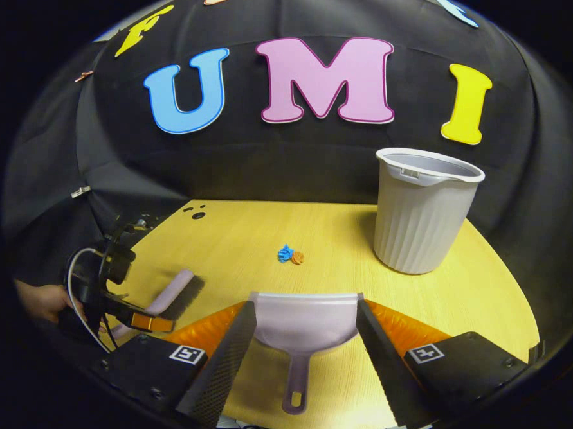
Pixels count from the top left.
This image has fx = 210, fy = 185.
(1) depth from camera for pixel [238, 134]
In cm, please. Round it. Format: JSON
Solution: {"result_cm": 54}
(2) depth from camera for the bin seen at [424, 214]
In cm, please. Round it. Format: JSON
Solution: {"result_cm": 27}
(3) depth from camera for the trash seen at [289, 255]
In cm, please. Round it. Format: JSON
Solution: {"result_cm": 45}
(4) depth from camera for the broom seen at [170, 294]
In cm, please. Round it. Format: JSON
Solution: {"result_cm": 31}
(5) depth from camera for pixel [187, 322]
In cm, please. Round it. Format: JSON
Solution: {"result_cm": 30}
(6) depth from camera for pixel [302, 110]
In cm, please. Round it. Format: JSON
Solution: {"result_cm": 46}
